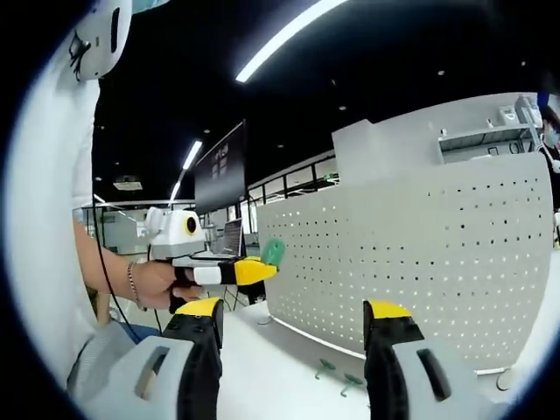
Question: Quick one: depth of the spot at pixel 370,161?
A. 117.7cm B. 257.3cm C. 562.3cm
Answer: B

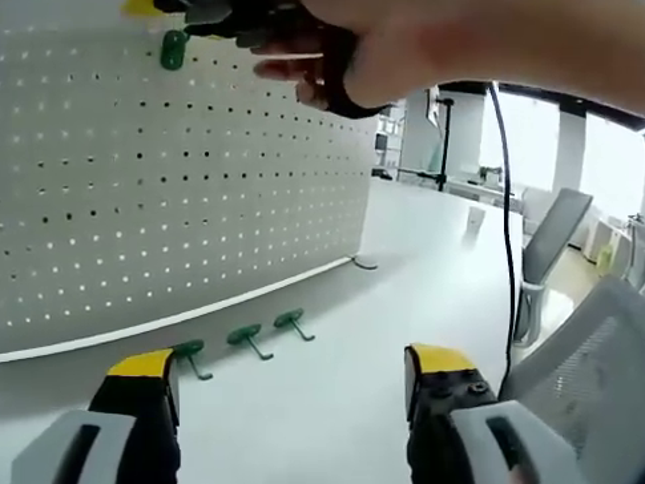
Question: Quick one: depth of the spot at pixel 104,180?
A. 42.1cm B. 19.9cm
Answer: B

